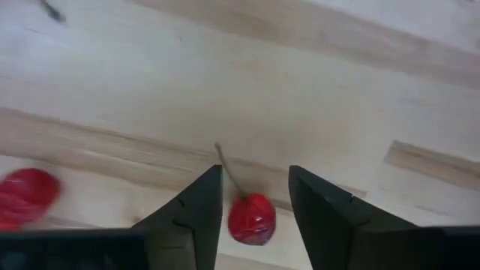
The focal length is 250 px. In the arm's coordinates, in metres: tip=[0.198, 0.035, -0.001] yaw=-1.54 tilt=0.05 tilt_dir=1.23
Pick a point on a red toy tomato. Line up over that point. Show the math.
Red toy tomato: pixel (28, 186)
Spot straight below the gripper: (262, 165)
Gap right in the image ≈ -0.104 m
Gap up in the image ≈ -0.003 m
Image right, in the arm's axes = (cos(yaw), sin(yaw)) = (cos(-1.54), sin(-1.54)) = (0.031, -1.000)
Image up, in the arm's axes = (-sin(yaw), cos(yaw)) = (1.000, 0.031)
Move = gap right × image right + gap up × image up = -0.104 × (0.031, -1.000) + (-0.003) × (1.000, 0.031) = (-0.006, 0.104) m
Target = tip + move = (0.198, 0.035) + (-0.006, 0.104) = (0.192, 0.139) m
Distance to move = √((-0.006)² + 0.104²) = 0.104 m
Lined up before the move (within 0.02 m)? 0.104 ≥ 0.02, so no
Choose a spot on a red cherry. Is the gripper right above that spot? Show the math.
Red cherry: pixel (252, 217)
Spot straight below the gripper: (262, 165)
Gap right in the image ≈ -0.005 m
Gap up in the image ≈ -0.017 m
Image right, in the arm's axes = (cos(yaw), sin(yaw)) = (cos(-1.54), sin(-1.54)) = (0.031, -1.000)
Image up, in the arm's axes = (-sin(yaw), cos(yaw)) = (1.000, 0.031)
Move = gap right × image right + gap up × image up = -0.005 × (0.031, -1.000) + (-0.017) × (1.000, 0.031) = (-0.017, 0.004) m
Target = tip + move = (0.198, 0.035) + (-0.017, 0.004) = (0.181, 0.039) m
Distance to move = √((-0.017)² + 0.004²) = 0.017 m
Lined up (within 0.02 m)? 0.017 < 0.02, so yes
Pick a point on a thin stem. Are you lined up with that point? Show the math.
Thin stem: pixel (244, 194)
Spot straight below the gripper: (262, 165)
Gap right in the image ≈ -0.009 m
Gap up in the image ≈ -0.016 m
Image right, in the arm's axes = (cos(yaw), sin(yaw)) = (cos(-1.54), sin(-1.54)) = (0.031, -1.000)
Image up, in the arm's axes = (-sin(yaw), cos(yaw)) = (1.000, 0.031)
Move = gap right × image right + gap up × image up = -0.009 × (0.031, -1.000) + (-0.016) × (1.000, 0.031) = (-0.016, 0.009) m
Target = tip + move = (0.198, 0.035) + (-0.016, 0.009) = (0.182, 0.044) m
Distance to move = √((-0.016)² + 0.009²) = 0.018 m
Lined up (within 0.02 m)? 0.018 < 0.02, so yes
